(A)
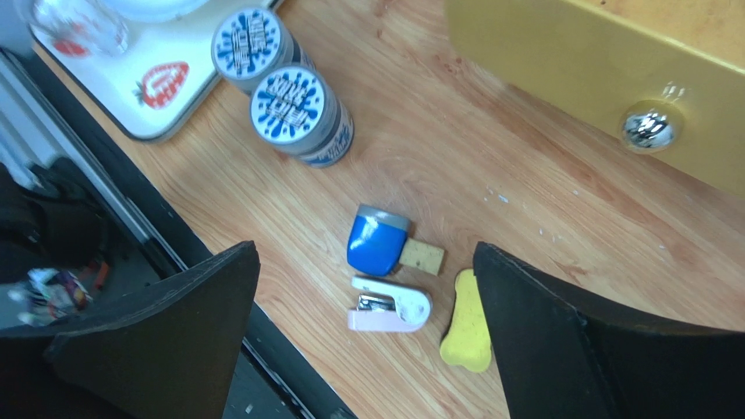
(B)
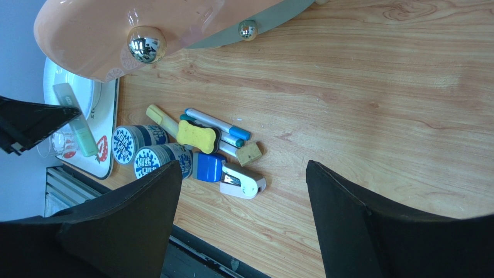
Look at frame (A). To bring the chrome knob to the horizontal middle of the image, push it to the left.
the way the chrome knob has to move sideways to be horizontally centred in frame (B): right.
